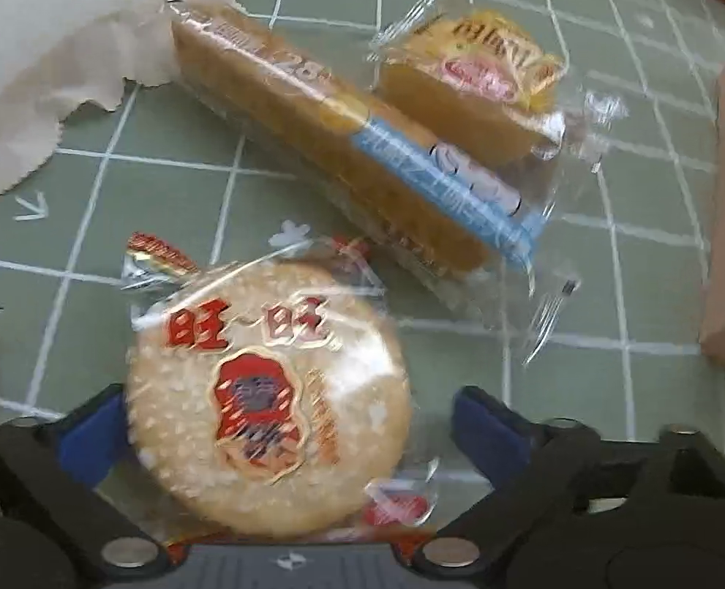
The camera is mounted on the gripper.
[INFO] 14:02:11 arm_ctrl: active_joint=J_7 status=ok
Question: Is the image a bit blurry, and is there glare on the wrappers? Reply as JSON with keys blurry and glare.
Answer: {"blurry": true, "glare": true}

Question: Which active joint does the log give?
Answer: J_7

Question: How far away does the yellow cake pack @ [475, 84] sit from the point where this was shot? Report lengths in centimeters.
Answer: Maybe 18.4 centimeters.

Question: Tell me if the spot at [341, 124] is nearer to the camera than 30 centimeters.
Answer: yes

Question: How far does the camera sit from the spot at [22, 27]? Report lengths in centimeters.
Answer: The depth is 16.6 centimeters.

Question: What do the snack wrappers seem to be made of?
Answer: They seem to be made of clear, shiny plastic film.

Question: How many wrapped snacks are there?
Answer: Three snacks

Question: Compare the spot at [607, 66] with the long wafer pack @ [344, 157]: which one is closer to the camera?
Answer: That would be the long wafer pack @ [344, 157].

